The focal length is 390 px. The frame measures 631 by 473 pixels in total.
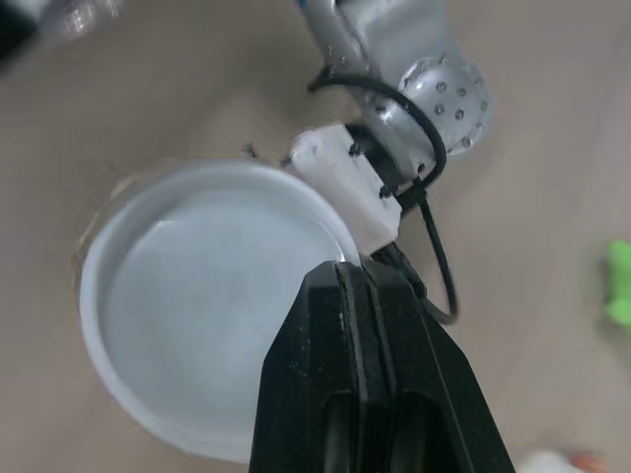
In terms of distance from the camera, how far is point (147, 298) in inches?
3.83

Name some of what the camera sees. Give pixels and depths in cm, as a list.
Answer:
- white lid (207,295): 10.3 cm

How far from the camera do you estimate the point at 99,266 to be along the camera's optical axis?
9.1cm

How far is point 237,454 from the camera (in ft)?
0.29

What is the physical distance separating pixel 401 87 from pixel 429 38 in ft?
0.10

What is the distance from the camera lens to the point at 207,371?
9.9cm

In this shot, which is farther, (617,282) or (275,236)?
(617,282)

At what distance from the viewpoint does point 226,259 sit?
0.341 ft

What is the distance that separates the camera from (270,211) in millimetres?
104

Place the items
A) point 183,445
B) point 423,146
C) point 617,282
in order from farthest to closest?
point 617,282, point 423,146, point 183,445

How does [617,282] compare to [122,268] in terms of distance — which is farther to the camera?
[617,282]

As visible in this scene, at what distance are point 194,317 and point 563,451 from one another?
0.33 metres

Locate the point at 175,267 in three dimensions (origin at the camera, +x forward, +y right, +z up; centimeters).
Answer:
(10.1, -3.7, -0.8)

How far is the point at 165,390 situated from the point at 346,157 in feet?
0.27

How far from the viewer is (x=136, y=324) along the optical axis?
9.5cm

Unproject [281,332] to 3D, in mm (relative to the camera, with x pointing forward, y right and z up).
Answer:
(67, -6, -17)

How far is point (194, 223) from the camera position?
102mm

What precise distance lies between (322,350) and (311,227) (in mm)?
48
